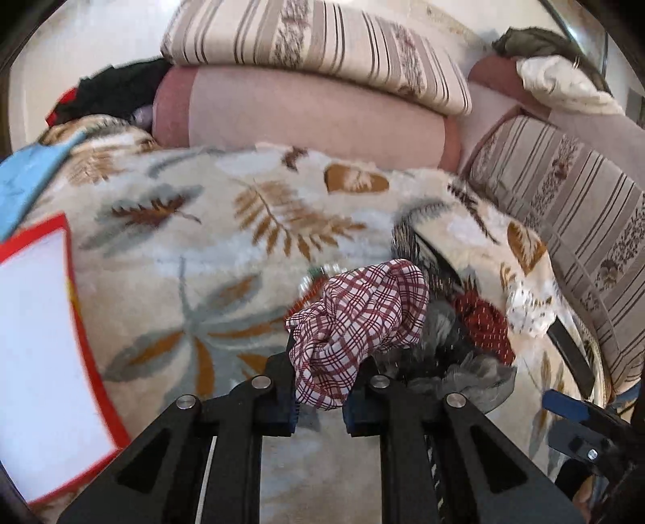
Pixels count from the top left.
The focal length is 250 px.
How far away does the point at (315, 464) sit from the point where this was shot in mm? 117 millimetres.
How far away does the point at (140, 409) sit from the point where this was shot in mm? 108 millimetres.
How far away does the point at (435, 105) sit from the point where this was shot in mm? 460 millimetres.
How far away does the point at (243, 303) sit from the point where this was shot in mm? 190 millimetres.
